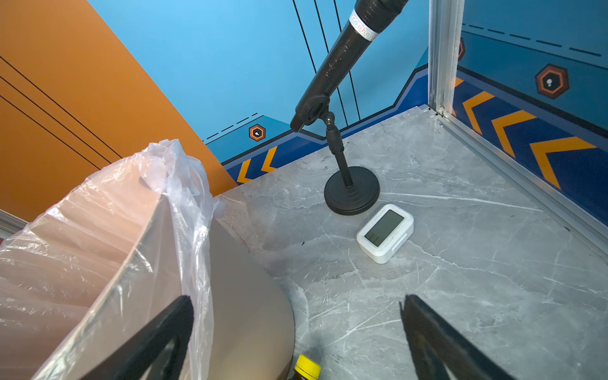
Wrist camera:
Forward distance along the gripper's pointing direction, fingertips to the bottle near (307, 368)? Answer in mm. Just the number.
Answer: 75
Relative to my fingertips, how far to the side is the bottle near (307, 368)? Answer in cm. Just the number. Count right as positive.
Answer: 1.5
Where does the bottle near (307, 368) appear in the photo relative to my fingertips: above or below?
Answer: below
